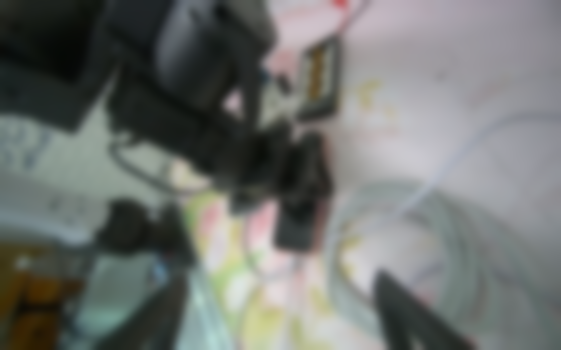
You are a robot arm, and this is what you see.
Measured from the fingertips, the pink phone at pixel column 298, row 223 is 0.138 m away.
